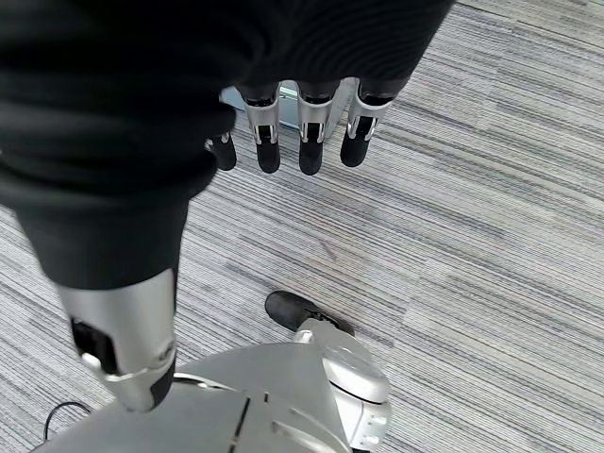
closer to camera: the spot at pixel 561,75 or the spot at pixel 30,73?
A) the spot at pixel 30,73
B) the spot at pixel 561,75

A

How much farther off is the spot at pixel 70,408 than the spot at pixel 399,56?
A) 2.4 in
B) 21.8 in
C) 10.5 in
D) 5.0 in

B

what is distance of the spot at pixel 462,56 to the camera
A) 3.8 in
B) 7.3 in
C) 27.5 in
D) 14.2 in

C

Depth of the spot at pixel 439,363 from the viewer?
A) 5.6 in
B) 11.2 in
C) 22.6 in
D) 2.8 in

C

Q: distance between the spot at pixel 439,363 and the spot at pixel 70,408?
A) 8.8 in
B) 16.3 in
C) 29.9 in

C

